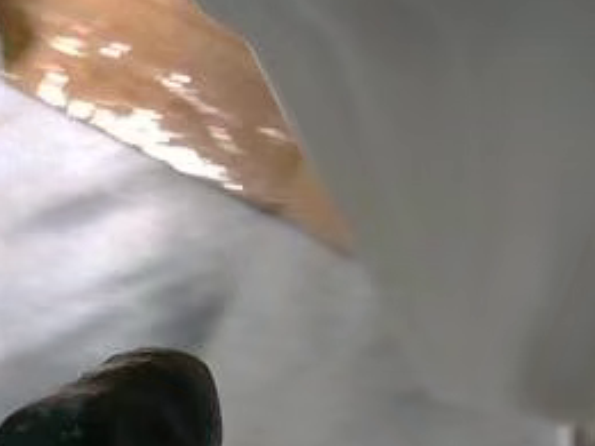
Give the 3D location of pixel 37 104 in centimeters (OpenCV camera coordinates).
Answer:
(-20.9, -9.4, 82.4)

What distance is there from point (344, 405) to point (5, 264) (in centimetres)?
29.8

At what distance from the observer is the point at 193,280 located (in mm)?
745

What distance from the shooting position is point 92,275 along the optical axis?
765 millimetres

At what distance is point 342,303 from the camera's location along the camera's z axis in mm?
712

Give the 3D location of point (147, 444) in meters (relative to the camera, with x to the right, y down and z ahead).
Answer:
(-0.013, 0.019, 0.082)

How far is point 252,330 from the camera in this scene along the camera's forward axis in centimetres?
72.1

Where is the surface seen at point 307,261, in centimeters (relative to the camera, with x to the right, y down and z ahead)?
(0.8, 3.1, 72.8)

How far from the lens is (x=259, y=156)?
76.3 centimetres

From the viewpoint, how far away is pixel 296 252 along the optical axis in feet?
2.403

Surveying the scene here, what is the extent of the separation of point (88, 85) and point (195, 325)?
22.7 cm

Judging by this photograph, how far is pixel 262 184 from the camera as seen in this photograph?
29.72 inches

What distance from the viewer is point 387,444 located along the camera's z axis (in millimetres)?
673

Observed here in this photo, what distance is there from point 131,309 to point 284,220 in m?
0.138

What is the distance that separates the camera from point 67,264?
773mm
